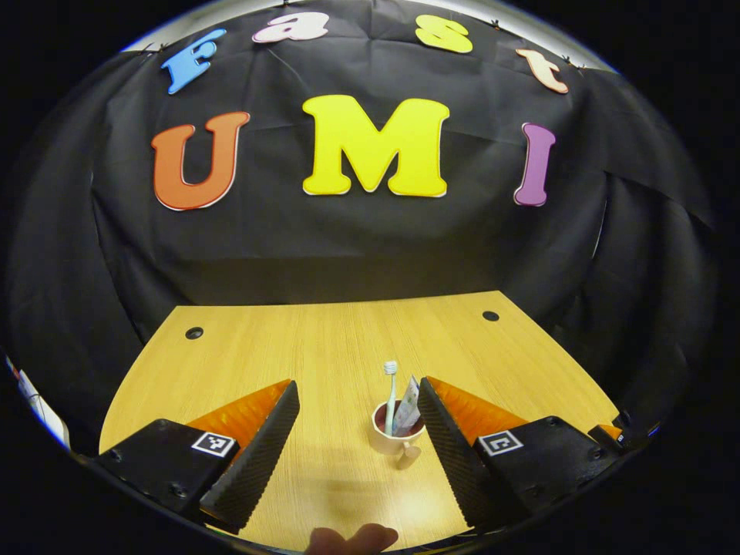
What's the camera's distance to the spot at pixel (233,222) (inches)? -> It's about 20.6 in away.
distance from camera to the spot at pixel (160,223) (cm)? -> Estimated at 47.3 cm.
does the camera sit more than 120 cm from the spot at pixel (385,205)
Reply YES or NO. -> NO.
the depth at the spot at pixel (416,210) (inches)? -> Around 22.5 in.
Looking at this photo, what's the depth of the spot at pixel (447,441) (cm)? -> The camera is 8.1 cm from the spot at pixel (447,441).
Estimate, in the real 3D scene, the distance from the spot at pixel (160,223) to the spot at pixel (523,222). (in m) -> That's roughly 1.021 m.
